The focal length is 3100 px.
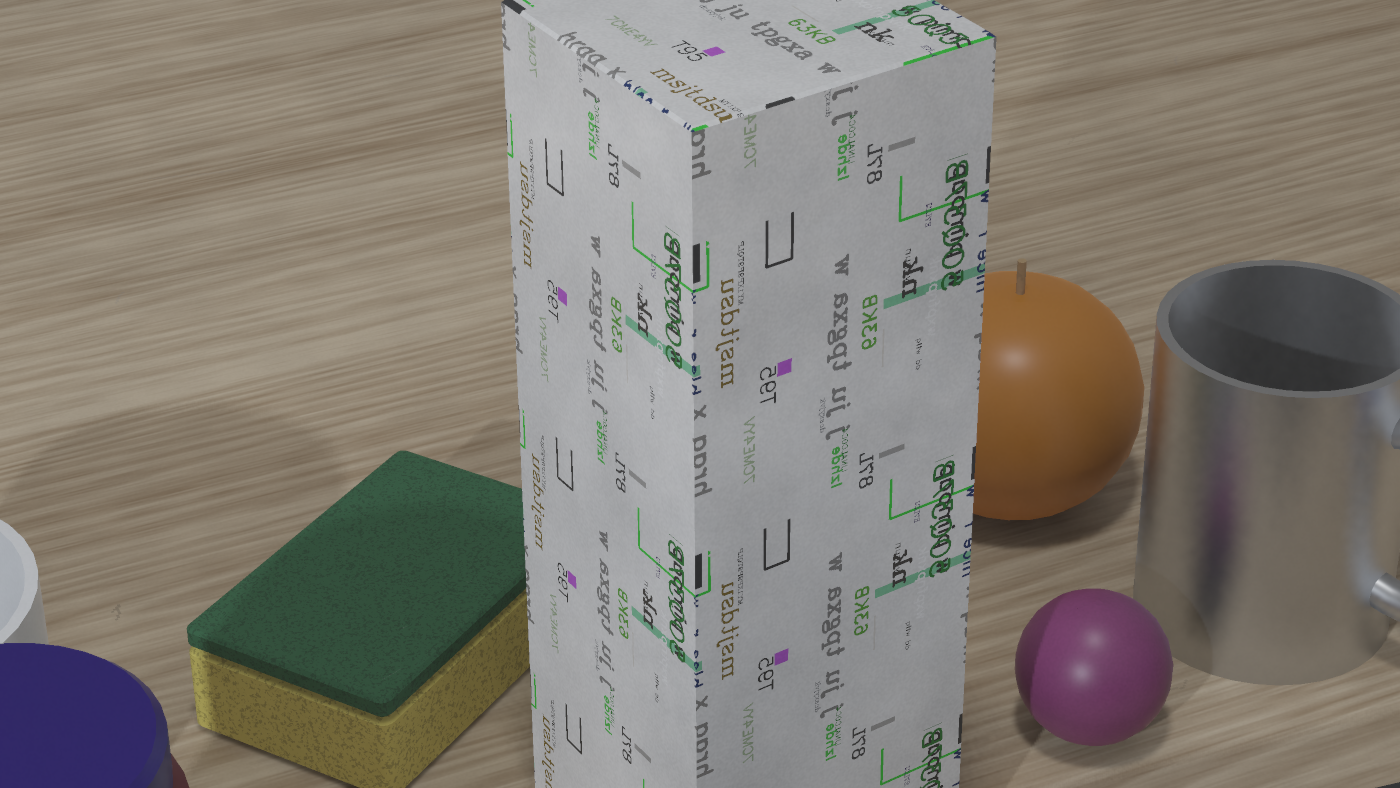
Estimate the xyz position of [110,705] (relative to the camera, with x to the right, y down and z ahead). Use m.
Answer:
(-0.115, 0.061, 0.606)

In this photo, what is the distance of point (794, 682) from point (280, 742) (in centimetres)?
16.0

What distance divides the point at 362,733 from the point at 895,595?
15.0cm

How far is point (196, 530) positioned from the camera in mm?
875

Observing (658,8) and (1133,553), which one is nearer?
(658,8)

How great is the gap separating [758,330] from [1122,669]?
18.1 centimetres

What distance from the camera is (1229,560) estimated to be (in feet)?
2.61

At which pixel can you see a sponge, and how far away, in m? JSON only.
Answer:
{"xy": [373, 626], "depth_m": 0.782}

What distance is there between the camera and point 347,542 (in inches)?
32.01

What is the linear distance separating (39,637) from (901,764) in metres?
0.20

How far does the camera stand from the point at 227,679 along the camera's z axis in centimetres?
78.2

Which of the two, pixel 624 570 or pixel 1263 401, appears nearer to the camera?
pixel 624 570

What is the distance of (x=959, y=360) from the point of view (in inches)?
26.48

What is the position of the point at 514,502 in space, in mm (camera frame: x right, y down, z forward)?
(-50, 29, 829)

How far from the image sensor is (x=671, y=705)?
0.68 meters

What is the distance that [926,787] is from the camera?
0.73 meters

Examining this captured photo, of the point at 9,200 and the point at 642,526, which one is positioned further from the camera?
the point at 9,200

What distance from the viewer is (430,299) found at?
984 millimetres
